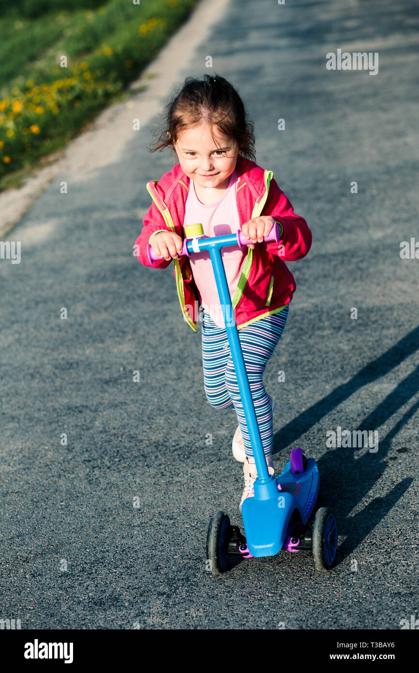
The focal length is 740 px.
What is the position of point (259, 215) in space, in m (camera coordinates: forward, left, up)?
(2.72, -0.18, 0.44)

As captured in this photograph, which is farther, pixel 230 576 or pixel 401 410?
pixel 401 410

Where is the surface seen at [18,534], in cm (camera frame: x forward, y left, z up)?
(316, 81, -84)

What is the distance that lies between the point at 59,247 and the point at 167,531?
3.96 metres

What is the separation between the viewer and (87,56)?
14.9 m

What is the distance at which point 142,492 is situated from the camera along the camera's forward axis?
332 centimetres

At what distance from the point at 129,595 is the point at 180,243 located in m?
1.29

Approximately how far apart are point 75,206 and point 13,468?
14.1 ft

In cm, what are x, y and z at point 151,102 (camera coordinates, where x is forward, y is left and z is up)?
(1076, 84, 338)

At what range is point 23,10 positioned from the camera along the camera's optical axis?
26734 millimetres

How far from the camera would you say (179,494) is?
10.7ft

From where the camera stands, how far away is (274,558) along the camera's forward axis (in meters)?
2.82

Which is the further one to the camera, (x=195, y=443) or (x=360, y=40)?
(x=360, y=40)

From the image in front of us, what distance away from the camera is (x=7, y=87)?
1498 cm

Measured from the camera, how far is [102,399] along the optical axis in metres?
4.17

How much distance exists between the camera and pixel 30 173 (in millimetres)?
8711

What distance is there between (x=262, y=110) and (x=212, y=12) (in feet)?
35.9

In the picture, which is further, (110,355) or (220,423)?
(110,355)

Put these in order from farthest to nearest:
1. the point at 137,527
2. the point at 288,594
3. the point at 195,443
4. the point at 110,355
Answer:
the point at 110,355
the point at 195,443
the point at 137,527
the point at 288,594

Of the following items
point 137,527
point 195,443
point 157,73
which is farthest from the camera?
point 157,73

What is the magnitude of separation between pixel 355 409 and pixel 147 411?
1.09 metres

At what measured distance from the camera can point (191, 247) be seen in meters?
2.56

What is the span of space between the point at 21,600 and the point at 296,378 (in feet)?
6.38
